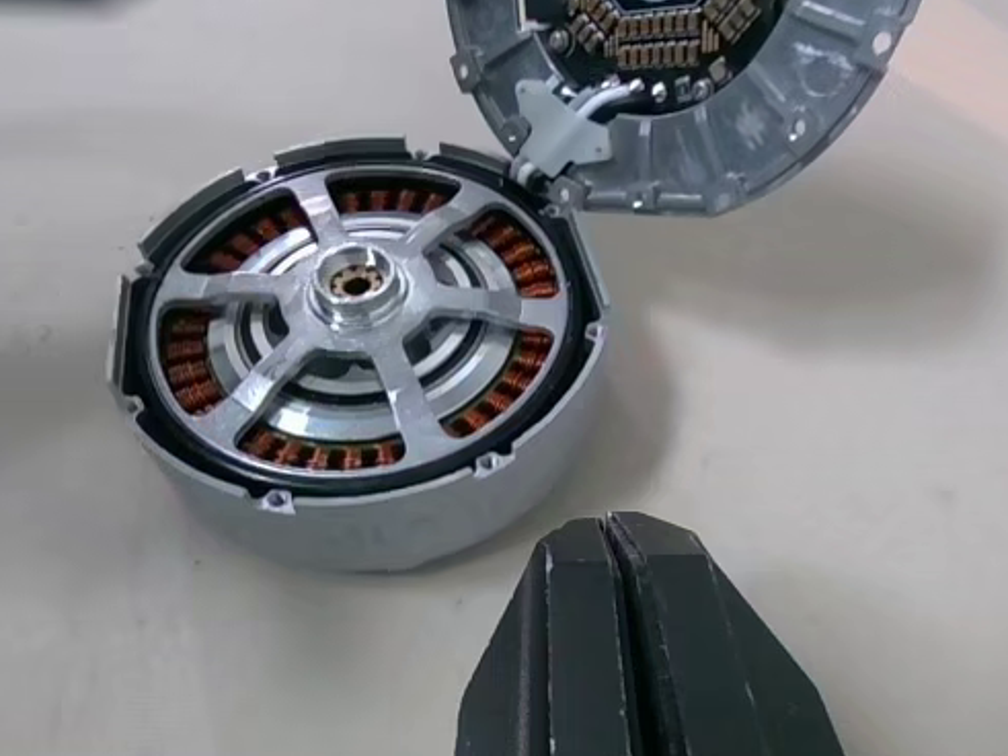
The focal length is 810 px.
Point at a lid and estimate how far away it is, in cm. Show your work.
Location: (641, 87)
Edge pixels: (462, 89), (873, 89)
Apparent size = 873 - 462 = 411 px
True size: about 7.6 cm
Depth = focal length * true size / apparent size = 810 * 7.6 / 411 = 15.0 cm
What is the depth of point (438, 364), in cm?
14.5
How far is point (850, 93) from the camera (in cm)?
13.0
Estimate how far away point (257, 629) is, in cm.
14.2
